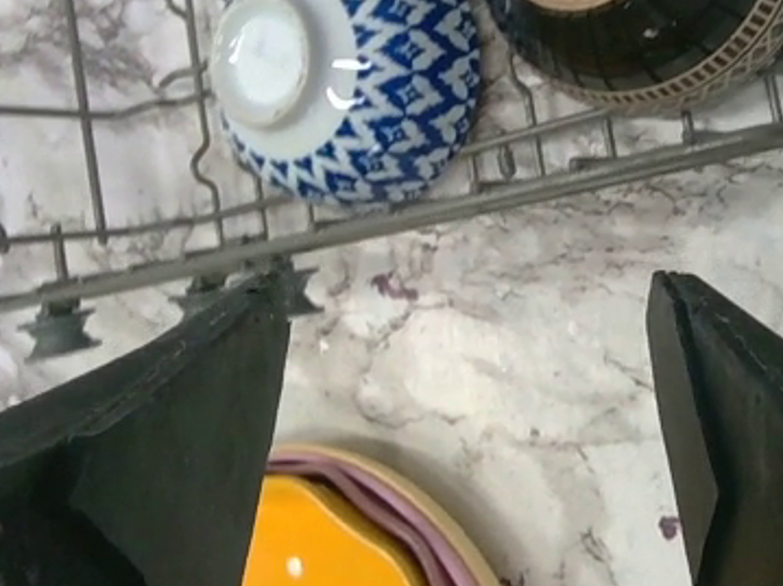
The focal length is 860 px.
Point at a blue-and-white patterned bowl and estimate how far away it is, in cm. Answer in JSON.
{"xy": [347, 42], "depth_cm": 29.5}
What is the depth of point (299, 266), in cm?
39.3
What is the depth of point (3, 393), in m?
0.533
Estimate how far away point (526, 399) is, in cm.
33.6
